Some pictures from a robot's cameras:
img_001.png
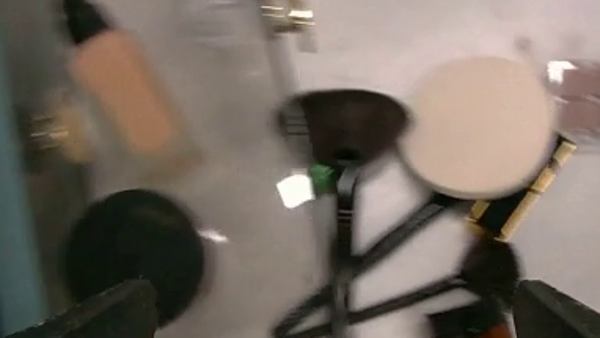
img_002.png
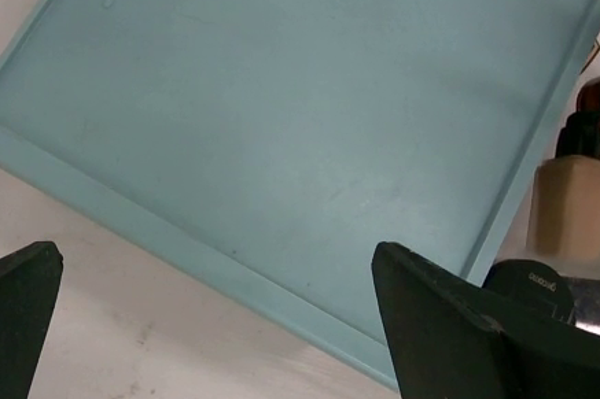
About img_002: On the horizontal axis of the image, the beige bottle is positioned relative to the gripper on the right.
